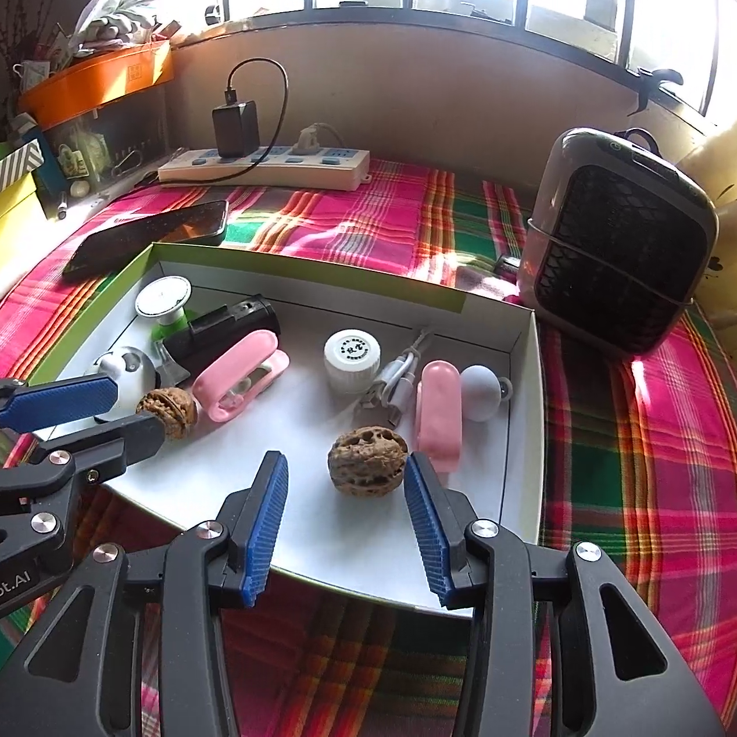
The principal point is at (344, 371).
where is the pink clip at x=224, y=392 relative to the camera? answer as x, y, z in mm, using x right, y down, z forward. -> (-52, 9, 151)
